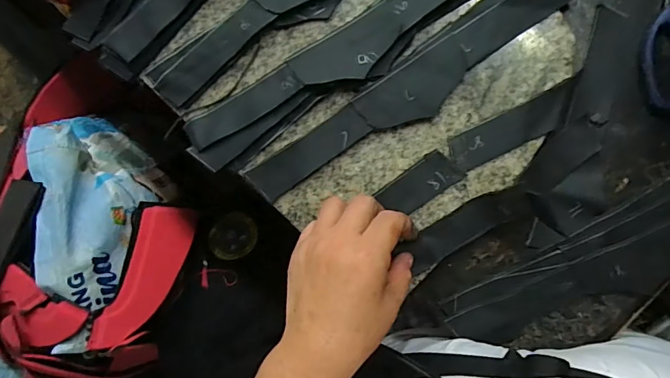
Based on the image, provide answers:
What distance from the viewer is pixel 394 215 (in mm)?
306

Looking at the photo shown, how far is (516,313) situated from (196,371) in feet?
1.43

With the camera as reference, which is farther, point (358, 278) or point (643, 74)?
point (643, 74)

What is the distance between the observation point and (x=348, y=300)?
274 millimetres

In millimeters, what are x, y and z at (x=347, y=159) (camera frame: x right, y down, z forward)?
(10, -24, 353)

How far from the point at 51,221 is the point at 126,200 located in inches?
3.18

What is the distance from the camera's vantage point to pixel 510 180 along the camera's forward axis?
337mm

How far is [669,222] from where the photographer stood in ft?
1.08

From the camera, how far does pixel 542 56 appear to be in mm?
331

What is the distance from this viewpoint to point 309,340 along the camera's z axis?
273 millimetres

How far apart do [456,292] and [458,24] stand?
0.702 feet

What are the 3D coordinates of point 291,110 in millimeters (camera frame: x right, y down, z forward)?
(-35, -63, 352)

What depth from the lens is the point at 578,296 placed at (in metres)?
0.34

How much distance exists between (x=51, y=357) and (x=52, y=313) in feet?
0.20

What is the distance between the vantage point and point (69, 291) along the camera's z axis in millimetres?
469

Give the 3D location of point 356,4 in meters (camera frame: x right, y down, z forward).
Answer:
(0.017, -0.149, 0.350)

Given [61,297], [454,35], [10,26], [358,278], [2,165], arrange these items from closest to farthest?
1. [358,278]
2. [454,35]
3. [61,297]
4. [2,165]
5. [10,26]

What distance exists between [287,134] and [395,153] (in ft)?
0.29

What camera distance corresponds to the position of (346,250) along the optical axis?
283 mm

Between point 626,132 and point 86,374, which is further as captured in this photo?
point 86,374

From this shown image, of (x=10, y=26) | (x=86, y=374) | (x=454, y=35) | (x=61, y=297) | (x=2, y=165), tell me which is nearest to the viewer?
(x=454, y=35)

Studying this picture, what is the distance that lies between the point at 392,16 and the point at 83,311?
446 millimetres

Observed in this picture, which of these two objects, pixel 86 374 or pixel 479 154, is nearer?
pixel 479 154
